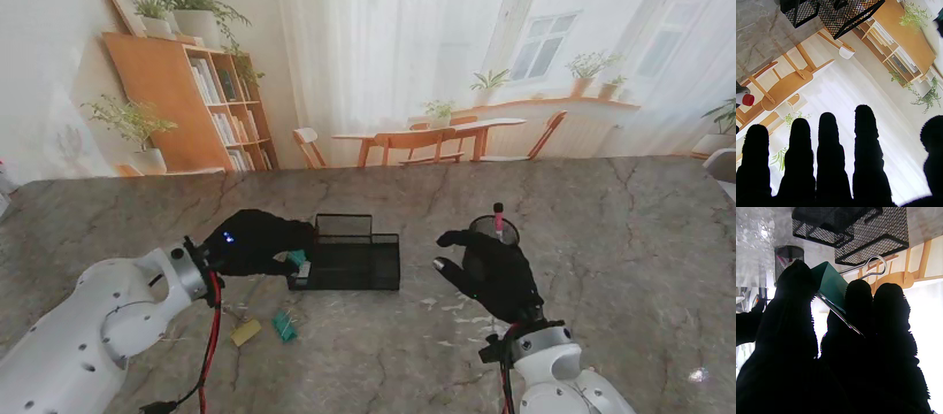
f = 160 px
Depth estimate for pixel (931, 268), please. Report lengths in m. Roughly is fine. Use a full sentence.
Looking through the camera, pixel (931, 268) is about 0.40 meters away.
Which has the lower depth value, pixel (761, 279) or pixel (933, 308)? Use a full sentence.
Of pixel (761, 279) and pixel (933, 308), the one in front from the camera's view is pixel (933, 308).
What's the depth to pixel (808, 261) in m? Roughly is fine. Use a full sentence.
Pixel (808, 261) has a depth from the camera of 0.53 meters.
